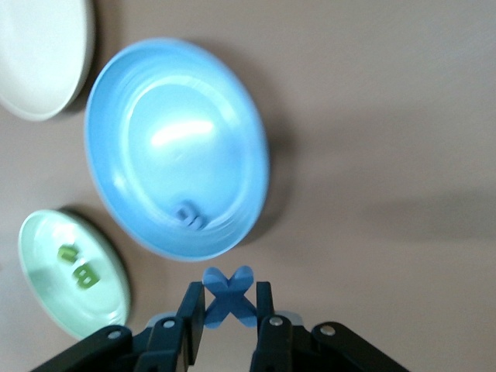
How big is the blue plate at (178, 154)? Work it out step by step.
True size ~ 19.3 cm
Opposite edges: (135, 44), (219, 254)
Size in pixels = sqrt((219 - 135)**2 + (254 - 44)**2) = 226 px
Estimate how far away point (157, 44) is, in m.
0.244
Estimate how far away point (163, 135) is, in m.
0.287
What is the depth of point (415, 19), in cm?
18.6
